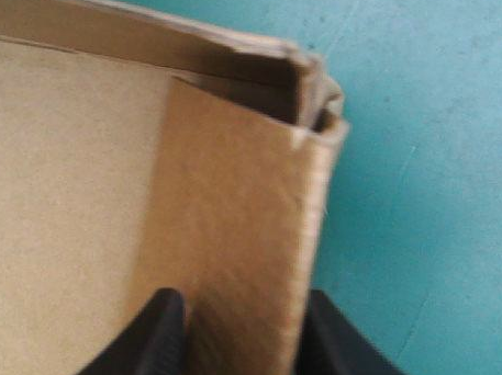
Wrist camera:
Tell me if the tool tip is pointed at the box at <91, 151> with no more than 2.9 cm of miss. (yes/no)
No
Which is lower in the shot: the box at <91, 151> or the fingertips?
The fingertips
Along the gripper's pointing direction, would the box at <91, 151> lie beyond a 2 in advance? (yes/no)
Yes
